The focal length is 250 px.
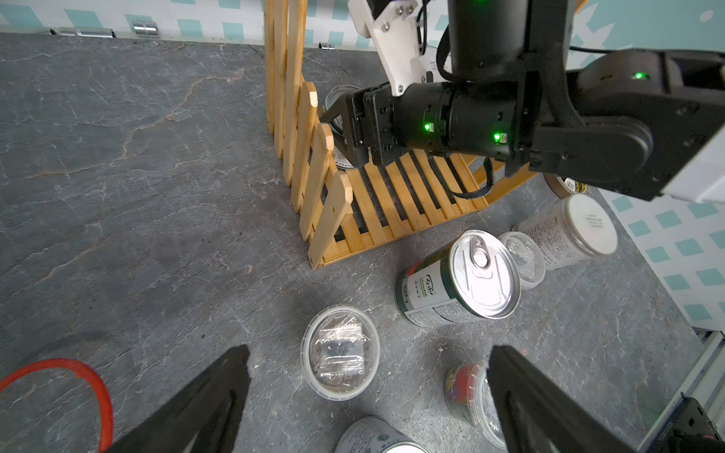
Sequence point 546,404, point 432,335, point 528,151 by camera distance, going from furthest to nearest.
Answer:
point 432,335 > point 528,151 > point 546,404

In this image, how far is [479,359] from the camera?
1.048 feet

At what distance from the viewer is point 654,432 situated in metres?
0.36

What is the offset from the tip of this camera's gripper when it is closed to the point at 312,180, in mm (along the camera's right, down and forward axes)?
(-46, -81, 118)

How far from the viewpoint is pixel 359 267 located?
0.32m

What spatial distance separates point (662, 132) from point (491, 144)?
0.271ft

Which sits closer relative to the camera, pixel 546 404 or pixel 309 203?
pixel 546 404

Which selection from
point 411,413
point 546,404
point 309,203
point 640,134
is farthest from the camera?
point 411,413

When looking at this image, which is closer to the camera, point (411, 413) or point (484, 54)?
point (484, 54)

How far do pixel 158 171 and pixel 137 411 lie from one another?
0.22m

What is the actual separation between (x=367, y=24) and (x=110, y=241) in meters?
0.31

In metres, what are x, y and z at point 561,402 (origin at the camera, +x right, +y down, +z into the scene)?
(0.050, 0.044, 0.065)

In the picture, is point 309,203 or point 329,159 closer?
point 329,159

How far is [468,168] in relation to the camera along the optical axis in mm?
416

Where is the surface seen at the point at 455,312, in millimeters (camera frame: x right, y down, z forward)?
(79, 78, 226)

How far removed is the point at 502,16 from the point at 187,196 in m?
0.32

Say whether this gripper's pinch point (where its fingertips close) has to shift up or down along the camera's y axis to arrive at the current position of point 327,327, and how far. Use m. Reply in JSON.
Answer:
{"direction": "down", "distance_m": 0.037}

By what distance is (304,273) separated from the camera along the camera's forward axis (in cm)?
29.1

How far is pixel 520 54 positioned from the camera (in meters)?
0.14

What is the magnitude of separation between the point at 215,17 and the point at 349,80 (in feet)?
0.72

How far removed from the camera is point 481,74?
0.16m

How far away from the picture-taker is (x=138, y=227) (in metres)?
0.26

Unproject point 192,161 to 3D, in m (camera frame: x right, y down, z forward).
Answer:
(-0.207, -0.064, 0.300)

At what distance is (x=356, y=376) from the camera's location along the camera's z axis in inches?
8.40

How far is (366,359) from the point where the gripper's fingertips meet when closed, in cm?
14.0

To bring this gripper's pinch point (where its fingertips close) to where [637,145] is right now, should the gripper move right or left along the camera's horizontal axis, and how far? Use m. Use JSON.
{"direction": "right", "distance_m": 0.140}
